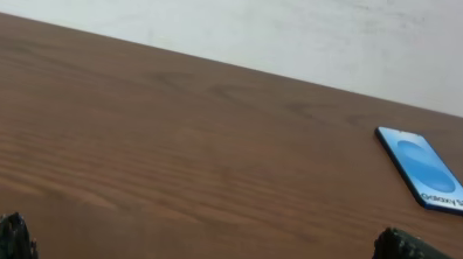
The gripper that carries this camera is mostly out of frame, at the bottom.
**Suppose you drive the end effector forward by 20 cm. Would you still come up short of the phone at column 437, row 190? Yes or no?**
yes

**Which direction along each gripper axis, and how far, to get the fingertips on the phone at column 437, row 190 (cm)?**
27.2 cm to the right, 19.7 cm down, 28.3 cm forward

